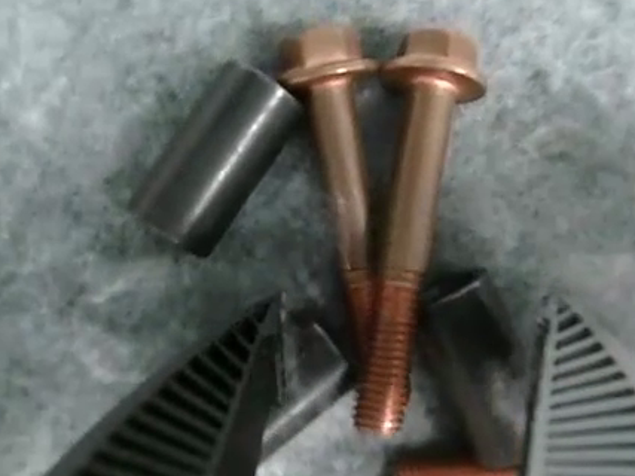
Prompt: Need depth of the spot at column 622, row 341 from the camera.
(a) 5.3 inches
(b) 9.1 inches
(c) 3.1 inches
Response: (a) 5.3 inches

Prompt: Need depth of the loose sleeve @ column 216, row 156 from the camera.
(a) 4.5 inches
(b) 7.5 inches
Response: (a) 4.5 inches

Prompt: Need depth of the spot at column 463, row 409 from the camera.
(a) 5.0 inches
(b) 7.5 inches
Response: (a) 5.0 inches

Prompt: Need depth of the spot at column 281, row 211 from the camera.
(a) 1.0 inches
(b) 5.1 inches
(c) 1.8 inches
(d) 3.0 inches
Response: (b) 5.1 inches

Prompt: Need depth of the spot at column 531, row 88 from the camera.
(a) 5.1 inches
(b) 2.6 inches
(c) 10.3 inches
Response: (a) 5.1 inches

